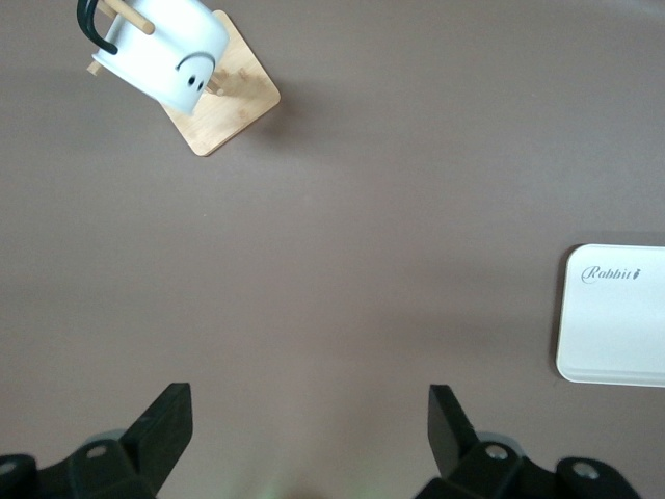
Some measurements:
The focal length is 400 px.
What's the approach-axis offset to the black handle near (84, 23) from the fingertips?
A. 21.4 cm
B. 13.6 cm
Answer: B
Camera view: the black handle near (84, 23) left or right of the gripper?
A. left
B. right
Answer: A
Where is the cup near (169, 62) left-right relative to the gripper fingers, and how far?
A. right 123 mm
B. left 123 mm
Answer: B
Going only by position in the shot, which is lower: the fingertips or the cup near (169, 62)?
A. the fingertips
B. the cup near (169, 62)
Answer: A
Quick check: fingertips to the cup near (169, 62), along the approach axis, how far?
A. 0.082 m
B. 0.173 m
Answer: B
